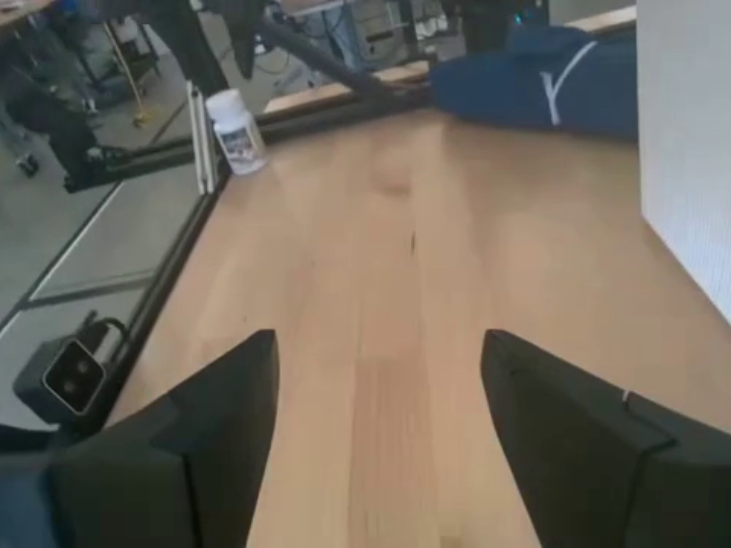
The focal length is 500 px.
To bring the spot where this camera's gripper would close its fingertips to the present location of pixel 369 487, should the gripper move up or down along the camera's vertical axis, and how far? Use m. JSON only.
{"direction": "down", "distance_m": 0.093}

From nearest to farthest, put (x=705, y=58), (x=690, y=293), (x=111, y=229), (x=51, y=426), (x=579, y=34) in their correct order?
(x=705, y=58)
(x=690, y=293)
(x=51, y=426)
(x=579, y=34)
(x=111, y=229)

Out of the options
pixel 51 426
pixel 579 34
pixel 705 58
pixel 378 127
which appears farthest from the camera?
pixel 378 127

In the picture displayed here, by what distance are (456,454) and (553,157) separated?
312 mm

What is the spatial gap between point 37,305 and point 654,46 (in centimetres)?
232.7

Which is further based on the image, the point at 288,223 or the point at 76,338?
the point at 288,223

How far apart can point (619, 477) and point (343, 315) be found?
305mm

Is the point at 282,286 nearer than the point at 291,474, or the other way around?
the point at 291,474

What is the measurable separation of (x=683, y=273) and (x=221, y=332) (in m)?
0.325

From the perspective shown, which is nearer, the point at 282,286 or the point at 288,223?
the point at 282,286

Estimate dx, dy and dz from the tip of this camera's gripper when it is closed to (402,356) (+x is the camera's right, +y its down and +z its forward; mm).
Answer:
(18, 35, 213)

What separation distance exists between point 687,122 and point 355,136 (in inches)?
15.78

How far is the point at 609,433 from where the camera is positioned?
0.067 meters

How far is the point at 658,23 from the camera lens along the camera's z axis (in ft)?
0.933

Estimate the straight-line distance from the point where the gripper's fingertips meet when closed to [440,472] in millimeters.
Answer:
171

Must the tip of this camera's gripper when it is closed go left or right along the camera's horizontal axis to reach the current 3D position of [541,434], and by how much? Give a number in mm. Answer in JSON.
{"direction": "right", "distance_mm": 24}

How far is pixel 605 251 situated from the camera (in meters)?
0.351

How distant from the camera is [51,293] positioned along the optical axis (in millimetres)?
2051

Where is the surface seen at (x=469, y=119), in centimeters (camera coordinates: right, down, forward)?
(11.9, -17.7, 57.2)

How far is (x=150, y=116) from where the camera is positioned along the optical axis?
3489 mm

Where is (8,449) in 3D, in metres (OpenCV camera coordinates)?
(-0.245, 0.121, 0.325)

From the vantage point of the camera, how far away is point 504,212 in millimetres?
417

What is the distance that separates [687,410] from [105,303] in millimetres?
1941

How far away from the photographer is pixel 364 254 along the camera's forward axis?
42.0 cm

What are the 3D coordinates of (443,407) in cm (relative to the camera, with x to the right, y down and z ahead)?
(4.4, 7.6, 28.5)

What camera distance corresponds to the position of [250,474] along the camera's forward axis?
80 mm

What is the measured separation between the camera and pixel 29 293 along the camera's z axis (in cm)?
213.1
